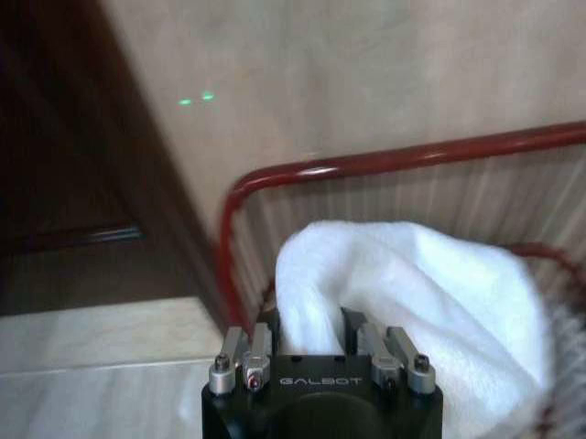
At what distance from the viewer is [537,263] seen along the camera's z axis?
1.287 feet
